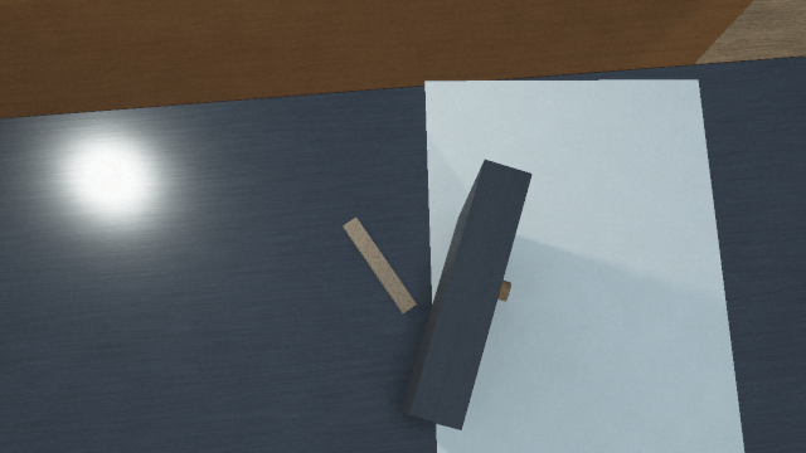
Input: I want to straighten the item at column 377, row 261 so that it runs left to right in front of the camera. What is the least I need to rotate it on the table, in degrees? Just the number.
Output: 55
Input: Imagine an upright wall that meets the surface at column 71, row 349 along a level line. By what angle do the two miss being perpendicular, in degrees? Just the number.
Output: 0
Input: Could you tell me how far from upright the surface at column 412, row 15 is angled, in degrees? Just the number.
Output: 0
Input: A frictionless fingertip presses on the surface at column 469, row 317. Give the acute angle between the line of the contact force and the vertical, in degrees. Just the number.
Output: 0
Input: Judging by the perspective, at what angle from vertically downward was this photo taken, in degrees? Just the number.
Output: 14
